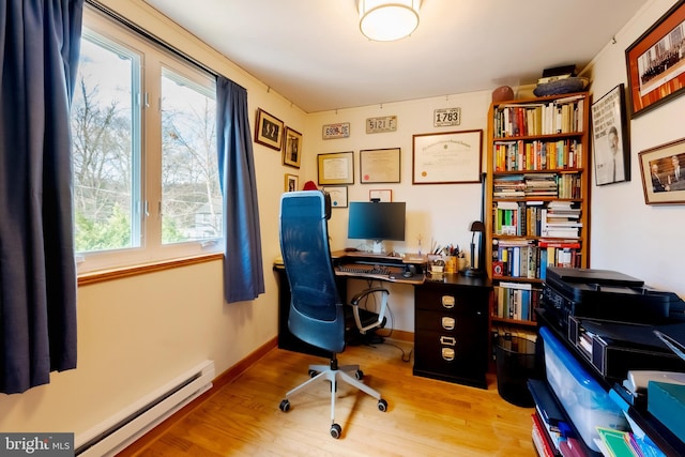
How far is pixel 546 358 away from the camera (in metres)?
1.36

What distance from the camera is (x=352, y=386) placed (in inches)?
77.1

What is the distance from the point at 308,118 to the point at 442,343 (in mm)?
2554

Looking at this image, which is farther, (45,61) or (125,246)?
(125,246)

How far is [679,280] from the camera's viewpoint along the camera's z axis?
118cm

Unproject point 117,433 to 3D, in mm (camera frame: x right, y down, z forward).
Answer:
(-1028, 938, 1254)

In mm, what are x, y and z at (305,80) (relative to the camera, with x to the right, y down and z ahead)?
(-307, -1228, 2285)

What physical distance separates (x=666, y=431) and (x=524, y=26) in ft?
6.28

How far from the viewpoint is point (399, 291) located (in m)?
2.73

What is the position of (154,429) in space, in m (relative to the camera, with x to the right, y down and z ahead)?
(-1.01, 1.08, 1.48)

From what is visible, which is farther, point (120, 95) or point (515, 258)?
point (515, 258)

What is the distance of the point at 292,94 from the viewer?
2.57 metres

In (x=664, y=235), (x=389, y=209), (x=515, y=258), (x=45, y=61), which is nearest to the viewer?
(x=45, y=61)

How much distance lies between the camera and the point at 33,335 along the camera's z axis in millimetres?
1002

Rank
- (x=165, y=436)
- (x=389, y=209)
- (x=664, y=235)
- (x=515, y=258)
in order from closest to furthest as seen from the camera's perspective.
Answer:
(x=664, y=235), (x=165, y=436), (x=515, y=258), (x=389, y=209)

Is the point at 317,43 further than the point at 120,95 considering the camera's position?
Yes

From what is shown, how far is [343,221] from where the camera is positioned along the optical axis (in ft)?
9.68

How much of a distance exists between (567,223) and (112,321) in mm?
2875

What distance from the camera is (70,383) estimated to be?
1.18 m

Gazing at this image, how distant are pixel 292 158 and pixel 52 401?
2.30 m

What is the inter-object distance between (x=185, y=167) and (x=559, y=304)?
2.16m

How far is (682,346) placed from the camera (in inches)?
26.7

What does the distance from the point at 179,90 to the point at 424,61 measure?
5.49ft
